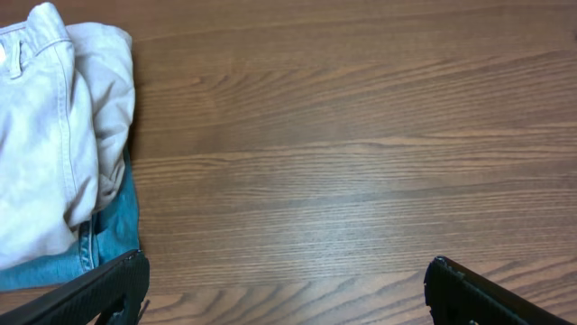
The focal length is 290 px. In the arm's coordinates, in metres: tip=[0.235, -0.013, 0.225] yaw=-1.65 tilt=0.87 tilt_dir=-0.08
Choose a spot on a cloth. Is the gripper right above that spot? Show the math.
Cloth: pixel (67, 85)
Spot straight below the gripper: (287, 284)
Error right in the image ≈ -0.230 m
Error up in the image ≈ 0.185 m
Image right, in the arm's axes = (cos(yaw), sin(yaw)) = (cos(-1.65), sin(-1.65)) = (-0.079, -0.997)
Image up, in the arm's axes = (-sin(yaw), cos(yaw)) = (0.997, -0.079)
Move = error right × image right + error up × image up = -0.230 × (-0.079, -0.997) + 0.185 × (0.997, -0.079) = (0.203, 0.215) m
Target = tip + move = (0.235, -0.013) + (0.203, 0.215) = (0.438, 0.202) m
Length of the move = √(0.203² + 0.215²) = 0.296 m
Lined up (within 0.02 m)? 0.296 ≥ 0.02, so no
